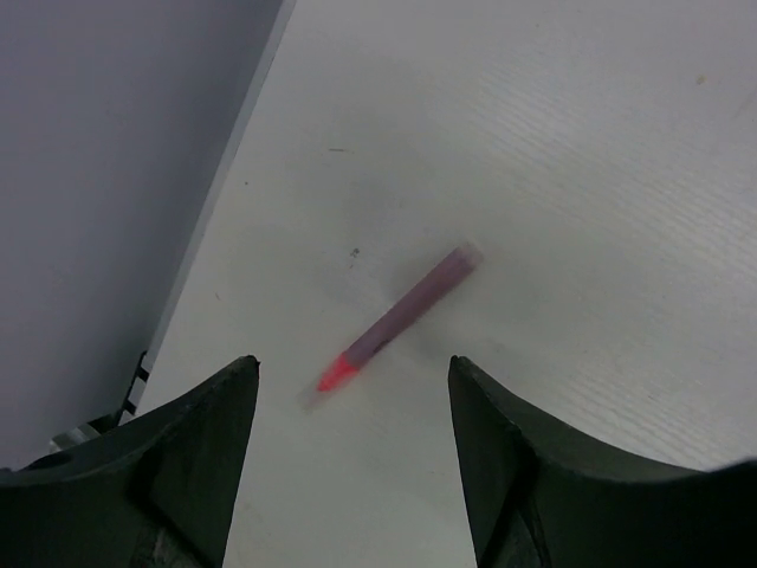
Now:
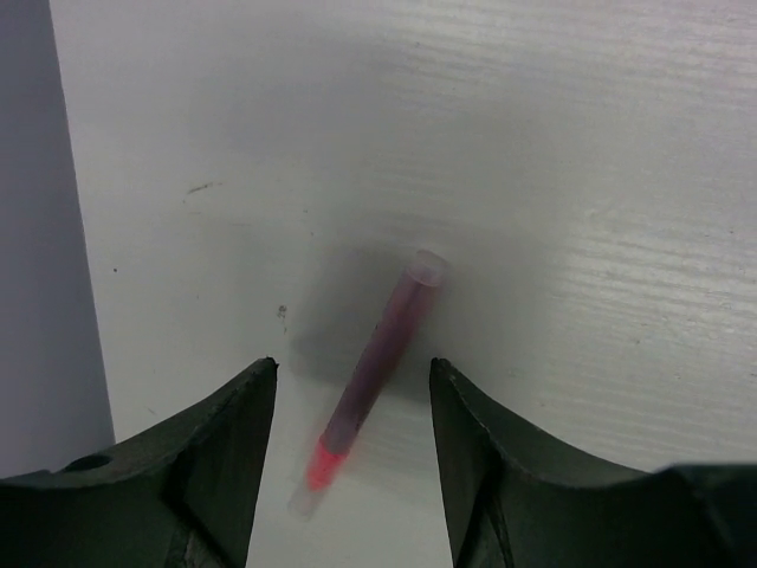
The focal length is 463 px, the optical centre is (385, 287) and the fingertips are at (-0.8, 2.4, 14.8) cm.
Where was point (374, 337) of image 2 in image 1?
[411, 292]
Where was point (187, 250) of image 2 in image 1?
[307, 188]
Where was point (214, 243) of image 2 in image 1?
[329, 190]
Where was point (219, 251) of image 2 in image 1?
[329, 197]
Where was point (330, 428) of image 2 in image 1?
[354, 347]
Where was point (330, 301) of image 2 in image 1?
[393, 255]
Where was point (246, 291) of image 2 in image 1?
[335, 231]
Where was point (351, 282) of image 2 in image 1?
[414, 247]
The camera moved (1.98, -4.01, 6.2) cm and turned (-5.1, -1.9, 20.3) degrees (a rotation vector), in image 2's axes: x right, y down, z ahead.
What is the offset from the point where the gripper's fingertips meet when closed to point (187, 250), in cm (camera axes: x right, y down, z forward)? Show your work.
Same point in image 1: (307, 188)
Lens distortion: small
With the camera's turn undone = (307, 188) rotated by (5.1, 1.9, -20.3) degrees = (284, 177)
Shift in x = 284 − 187 = 97 px
Pixels from centre = 284 − 385 = -101 px
Depth = (focal length × move right − pixels from centre × move ahead) / shift = (463 × 1.98 − (-101) × 6.2) / 97 = (916.74 − (-626.2)) / 97 = 1542.94 / 97 = 15.9 cm
Right of the camera = (x − centre x) × depth / focal length = (187 − 385) × 15.9 / 463 = -6.8 cm
Down from the camera = (y − centre y) × depth / focal length = (250 − 287) × 15.9 / 463 = -1.3 cm
Offset = (right, down, depth) − fingertips = (-6.8, -1.3, 15.9) − (-0.8, 2.4, 14.8) = (-6.0, -3.7, 1.1) cm
If I closed now, would that point be between the fingertips? no
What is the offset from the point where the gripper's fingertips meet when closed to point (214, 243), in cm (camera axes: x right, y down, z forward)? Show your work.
Same point in image 1: (329, 190)
Lens distortion: small
With the camera's turn undone = (329, 190) rotated by (5.1, 1.9, -20.3) degrees = (305, 171)
Shift in x = 305 − 214 = 91 px
Pixels from centre = 305 − 385 = -80 px
Depth = (focal length × move right − pixels from centre × move ahead) / shift = (463 × 1.98 − (-80) × 6.2) / 91 = (916.74 − (-496)) / 91 = 1412.74 / 91 = 15.5 cm
Right of the camera = (x − centre x) × depth / focal length = (214 − 385) × 15.5 / 463 = -5.7 cm
Down from the camera = (y − centre y) × depth / focal length = (243 − 287) × 15.5 / 463 = -1.5 cm
Offset = (right, down, depth) − fingertips = (-5.7, -1.5, 15.5) − (-0.8, 2.4, 14.8) = (-4.9, -3.9, 0.7) cm
If I closed now, would that point be between the fingertips? no
